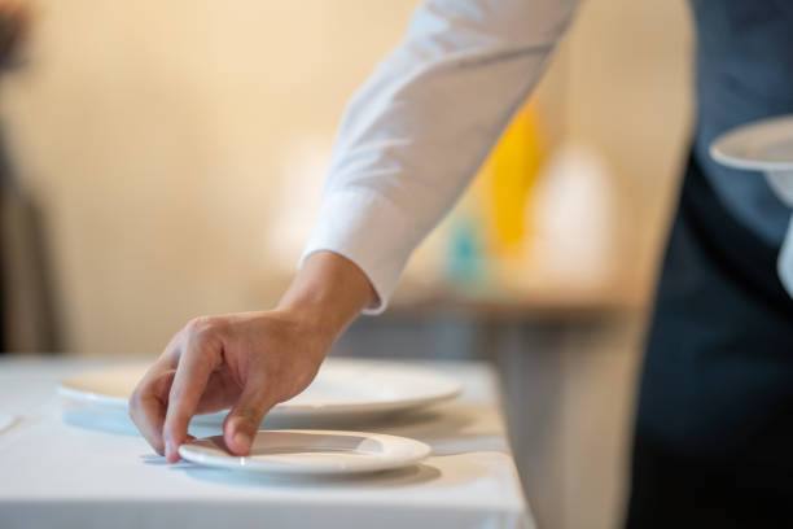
Q1. Depth to the white plate located at (315, 401), please. A rough figure will do.
A1. 81 centimetres or so.

Q2. How far does the white plate located at (315, 401) extend at its longest? A rough figure will do.
A2. It measures roughly 27 centimetres.

